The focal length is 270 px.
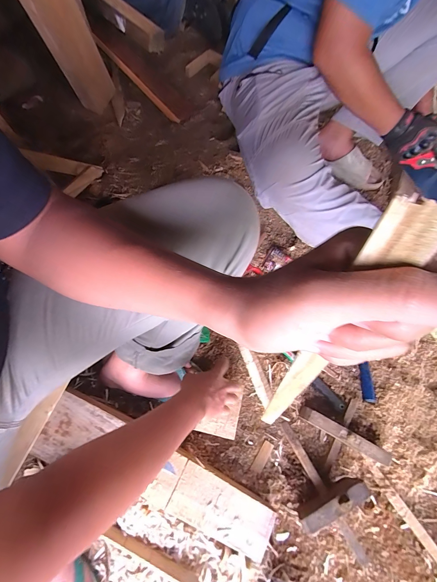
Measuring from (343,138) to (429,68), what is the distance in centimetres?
23.3

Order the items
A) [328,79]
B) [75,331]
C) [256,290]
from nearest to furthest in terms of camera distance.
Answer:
[256,290] < [75,331] < [328,79]

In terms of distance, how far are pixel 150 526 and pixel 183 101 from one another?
1231mm

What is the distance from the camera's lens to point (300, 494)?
57.6 centimetres

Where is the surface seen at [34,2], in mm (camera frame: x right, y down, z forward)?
(-451, -703, 632)

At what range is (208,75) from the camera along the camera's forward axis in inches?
44.16

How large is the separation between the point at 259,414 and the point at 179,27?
63.40 inches

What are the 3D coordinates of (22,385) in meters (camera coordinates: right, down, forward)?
(-0.269, 0.129, 0.344)

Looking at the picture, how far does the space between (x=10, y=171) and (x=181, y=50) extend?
128.2 centimetres

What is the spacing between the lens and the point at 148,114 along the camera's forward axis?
0.973 m

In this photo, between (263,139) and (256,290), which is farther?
(263,139)

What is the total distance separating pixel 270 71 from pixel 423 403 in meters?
0.906

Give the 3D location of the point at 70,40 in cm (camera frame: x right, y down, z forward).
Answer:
(-41.0, -68.5, 71.5)

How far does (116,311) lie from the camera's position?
32.2 cm

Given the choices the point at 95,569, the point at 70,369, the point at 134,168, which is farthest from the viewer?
the point at 134,168

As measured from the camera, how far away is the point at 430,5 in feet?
2.009

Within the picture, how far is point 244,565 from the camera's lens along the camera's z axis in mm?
497

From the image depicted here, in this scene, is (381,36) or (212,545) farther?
(381,36)

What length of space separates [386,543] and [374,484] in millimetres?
101

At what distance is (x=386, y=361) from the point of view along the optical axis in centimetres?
70.2

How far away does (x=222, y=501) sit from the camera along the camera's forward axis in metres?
0.507

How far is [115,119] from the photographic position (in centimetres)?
89.4
